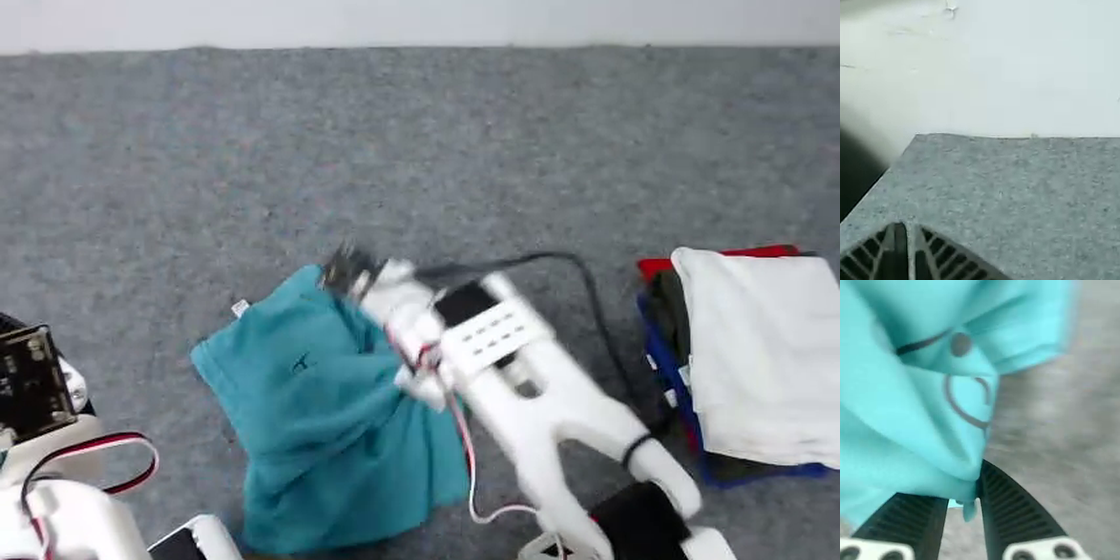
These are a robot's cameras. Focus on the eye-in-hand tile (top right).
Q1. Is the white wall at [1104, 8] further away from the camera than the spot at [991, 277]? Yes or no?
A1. yes

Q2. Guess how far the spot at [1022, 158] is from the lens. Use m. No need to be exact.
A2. 0.60

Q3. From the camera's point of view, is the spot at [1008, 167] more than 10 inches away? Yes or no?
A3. yes

